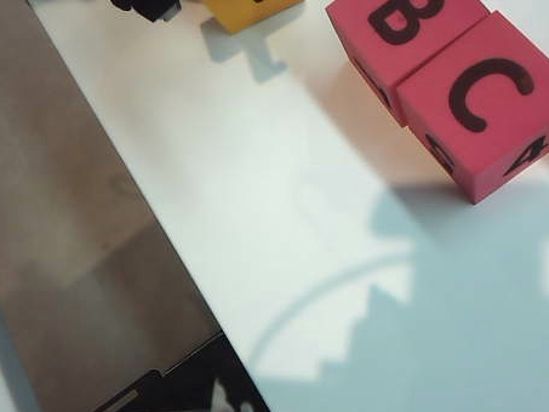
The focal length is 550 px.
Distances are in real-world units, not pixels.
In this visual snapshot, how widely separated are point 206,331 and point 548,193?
960 millimetres

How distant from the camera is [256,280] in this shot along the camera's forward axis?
0.940ft

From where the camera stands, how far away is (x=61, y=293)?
4.166ft

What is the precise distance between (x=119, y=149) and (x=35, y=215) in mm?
1115

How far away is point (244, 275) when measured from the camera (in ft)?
0.950

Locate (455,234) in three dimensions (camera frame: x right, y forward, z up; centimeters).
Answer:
(8.5, 25.8, -1.3)

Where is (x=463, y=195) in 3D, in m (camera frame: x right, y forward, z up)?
(0.090, 0.260, 0.005)

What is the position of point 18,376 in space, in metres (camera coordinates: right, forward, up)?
(-0.161, 0.352, -0.107)

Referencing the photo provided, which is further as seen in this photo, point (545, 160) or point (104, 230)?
point (104, 230)

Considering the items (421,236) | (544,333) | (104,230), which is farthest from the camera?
(104,230)

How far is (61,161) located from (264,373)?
47.39 inches

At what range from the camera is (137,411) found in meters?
0.990

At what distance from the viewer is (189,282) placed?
3.831 ft

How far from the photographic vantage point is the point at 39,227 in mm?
1328

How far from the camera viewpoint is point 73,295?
1.257m

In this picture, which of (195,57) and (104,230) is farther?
(104,230)

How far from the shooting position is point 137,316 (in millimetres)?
1192

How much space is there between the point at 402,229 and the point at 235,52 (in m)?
0.143

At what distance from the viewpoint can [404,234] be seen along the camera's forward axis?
0.266m

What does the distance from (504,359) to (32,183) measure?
1.325 m

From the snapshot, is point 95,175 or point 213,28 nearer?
point 213,28

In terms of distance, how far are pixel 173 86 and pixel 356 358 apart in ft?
0.617

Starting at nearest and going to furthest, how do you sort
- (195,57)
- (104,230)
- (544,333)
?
(544,333) < (195,57) < (104,230)
